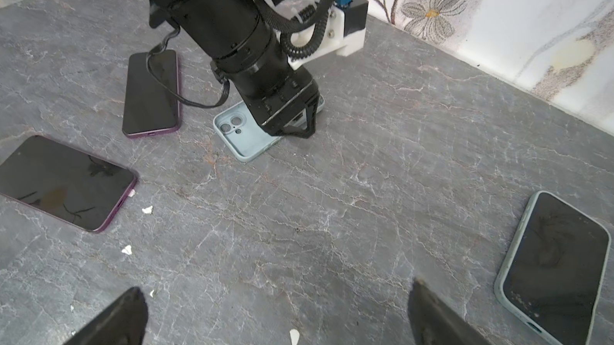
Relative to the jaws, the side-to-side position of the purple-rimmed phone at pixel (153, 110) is 0.159 m to the left.
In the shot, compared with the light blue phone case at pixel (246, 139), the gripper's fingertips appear lower.
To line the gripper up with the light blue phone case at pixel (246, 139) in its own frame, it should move 0.033 m to the left and 0.049 m down.
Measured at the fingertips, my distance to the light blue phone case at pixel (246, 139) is 0.255 m.
